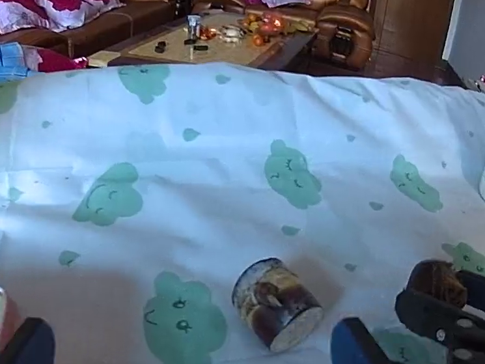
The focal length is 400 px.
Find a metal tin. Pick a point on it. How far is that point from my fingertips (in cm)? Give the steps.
Where the fingertips would meet: pixel (190, 319), depth ≈ 13.1 cm
Metal tin: pixel (272, 300), depth ≈ 18.2 cm
Ahead = object depth - fingertip depth = 18.2 - 13.1 = 5.1 cm
Right of the fingertips ≈ 3.9 cm
Down from the fingertips ≈ 0.5 cm
Straight-line distance = √(ahead² + right² + down²) = √(5.1² + 3.9² + 0.5²) = 6.4 cm
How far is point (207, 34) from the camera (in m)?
1.82
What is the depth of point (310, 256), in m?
0.25
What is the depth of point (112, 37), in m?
2.35
